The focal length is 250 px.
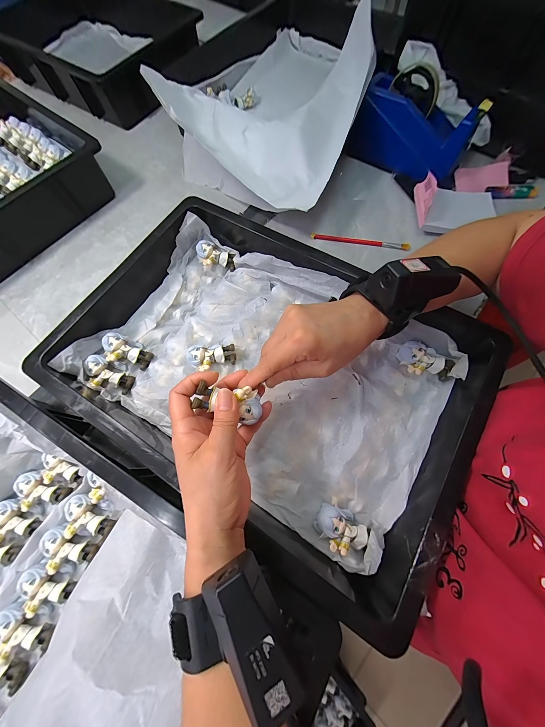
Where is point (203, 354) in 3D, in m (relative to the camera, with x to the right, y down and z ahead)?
(-0.088, -0.012, 0.320)

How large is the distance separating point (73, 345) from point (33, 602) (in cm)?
26.8

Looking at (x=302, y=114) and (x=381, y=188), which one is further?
(x=381, y=188)

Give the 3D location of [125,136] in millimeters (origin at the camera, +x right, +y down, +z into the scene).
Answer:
(-324, -499, 554)

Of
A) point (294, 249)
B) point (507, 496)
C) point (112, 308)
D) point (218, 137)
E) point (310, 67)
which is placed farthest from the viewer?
point (310, 67)

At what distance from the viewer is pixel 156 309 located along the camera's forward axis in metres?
0.358

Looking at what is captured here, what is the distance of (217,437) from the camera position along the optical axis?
0.190 metres

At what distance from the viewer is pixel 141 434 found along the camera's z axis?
30.4cm

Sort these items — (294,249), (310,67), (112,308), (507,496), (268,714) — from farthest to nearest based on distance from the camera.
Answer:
(310,67) > (112,308) > (294,249) > (507,496) > (268,714)

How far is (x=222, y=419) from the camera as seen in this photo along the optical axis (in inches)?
7.94

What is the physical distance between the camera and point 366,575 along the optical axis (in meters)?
0.244

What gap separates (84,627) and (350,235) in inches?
22.16

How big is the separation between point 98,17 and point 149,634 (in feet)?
4.233

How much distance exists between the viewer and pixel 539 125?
1.250 feet

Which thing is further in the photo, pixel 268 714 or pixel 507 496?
pixel 507 496

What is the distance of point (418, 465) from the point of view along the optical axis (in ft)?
0.863

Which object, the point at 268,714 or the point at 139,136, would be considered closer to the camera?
the point at 268,714

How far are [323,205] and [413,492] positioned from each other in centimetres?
45.4

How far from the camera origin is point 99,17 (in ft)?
2.210

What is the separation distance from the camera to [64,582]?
0.879 ft

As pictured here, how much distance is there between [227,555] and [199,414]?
0.107 meters

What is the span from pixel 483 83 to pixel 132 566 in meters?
0.737

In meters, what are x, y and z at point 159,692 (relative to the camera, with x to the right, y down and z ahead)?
(-0.081, 0.236, 0.181)
